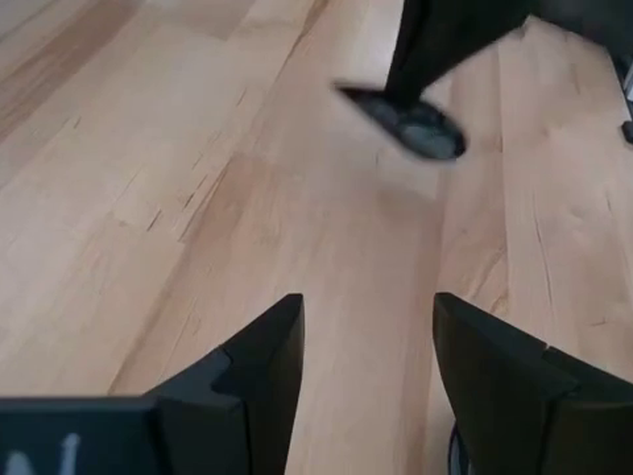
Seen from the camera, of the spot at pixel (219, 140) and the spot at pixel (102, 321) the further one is the spot at pixel (219, 140).
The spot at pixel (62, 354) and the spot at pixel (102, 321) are 19mm apart.
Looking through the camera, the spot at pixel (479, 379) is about 78mm away.
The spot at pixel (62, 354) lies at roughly 180mm from the camera.
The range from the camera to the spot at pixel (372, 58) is 360mm.
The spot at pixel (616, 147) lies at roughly 382mm from the camera.
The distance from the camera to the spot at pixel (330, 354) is 207mm.
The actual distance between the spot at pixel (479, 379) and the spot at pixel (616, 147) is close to 406mm.
